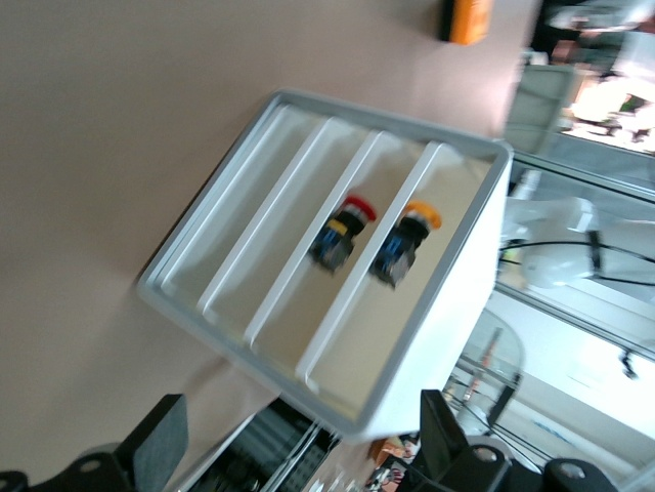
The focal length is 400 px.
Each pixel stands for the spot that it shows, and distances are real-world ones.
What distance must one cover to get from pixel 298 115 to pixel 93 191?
0.788ft

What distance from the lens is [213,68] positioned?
402 millimetres

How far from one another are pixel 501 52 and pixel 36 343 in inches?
50.60

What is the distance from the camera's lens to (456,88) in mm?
972

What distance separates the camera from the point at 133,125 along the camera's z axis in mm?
360

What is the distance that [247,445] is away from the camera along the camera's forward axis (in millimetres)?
751

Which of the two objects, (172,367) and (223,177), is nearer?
(223,177)

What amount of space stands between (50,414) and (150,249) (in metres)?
0.197

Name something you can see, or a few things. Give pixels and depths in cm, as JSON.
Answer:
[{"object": "drawer", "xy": [289, 227], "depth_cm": 42.0}, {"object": "yellow-capped button", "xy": [404, 241], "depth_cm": 35.2}]

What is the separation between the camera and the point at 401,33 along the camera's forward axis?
2.187ft

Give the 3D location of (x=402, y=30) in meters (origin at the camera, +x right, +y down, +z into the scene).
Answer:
(0.121, -0.370, 0.662)

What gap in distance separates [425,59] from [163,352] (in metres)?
0.696

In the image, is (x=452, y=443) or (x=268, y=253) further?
(x=268, y=253)

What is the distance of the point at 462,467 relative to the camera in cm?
10.0

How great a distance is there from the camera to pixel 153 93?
0.362 metres

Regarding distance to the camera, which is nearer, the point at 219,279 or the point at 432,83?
the point at 219,279

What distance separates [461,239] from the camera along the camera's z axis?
32.7 cm

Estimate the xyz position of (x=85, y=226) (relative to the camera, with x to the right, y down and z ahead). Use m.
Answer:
(-0.224, -0.022, 0.360)
